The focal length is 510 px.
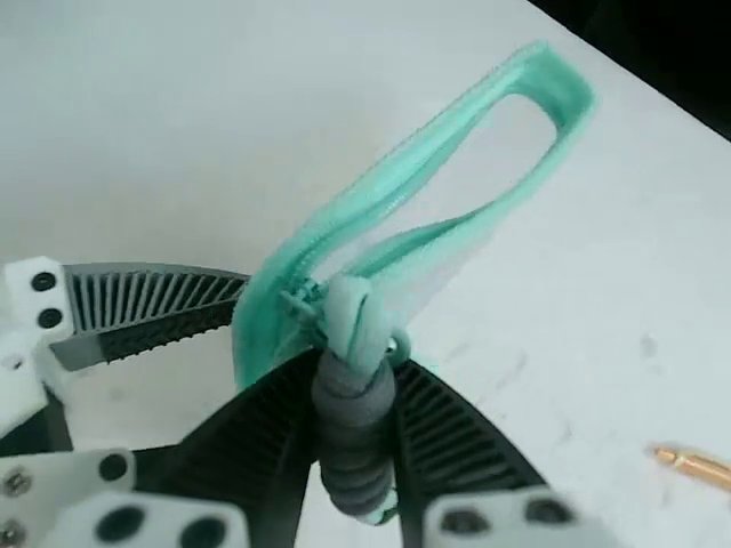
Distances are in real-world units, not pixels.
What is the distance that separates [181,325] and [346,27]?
34.4cm

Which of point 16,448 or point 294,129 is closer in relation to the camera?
point 16,448

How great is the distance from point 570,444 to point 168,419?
246 mm

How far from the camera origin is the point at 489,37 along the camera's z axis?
42.2 cm

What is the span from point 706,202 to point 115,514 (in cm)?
42.9

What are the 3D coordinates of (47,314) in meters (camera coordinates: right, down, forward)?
(-0.088, 0.011, 0.137)

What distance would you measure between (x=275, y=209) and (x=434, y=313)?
0.132 metres

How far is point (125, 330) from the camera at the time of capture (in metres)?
0.143

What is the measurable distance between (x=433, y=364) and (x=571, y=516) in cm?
25.7

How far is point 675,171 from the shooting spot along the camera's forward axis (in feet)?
1.284

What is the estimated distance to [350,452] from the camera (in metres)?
0.111

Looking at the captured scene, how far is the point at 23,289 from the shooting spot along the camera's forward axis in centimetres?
13.6

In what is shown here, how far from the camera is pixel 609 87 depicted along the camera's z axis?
1.354 ft

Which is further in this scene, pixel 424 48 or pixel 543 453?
pixel 424 48

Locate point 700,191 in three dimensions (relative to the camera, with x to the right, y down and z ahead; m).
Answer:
(0.242, -0.062, 0.387)

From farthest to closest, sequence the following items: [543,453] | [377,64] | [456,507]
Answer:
[377,64]
[543,453]
[456,507]

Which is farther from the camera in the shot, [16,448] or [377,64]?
[377,64]

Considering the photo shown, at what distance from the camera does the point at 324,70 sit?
403 millimetres

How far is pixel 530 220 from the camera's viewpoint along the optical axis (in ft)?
1.215

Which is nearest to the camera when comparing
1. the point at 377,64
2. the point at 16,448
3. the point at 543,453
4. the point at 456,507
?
the point at 456,507

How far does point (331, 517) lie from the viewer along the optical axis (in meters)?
0.297

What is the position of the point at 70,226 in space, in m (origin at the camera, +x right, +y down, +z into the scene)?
(-0.207, -0.032, 0.348)

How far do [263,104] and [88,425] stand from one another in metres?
0.248
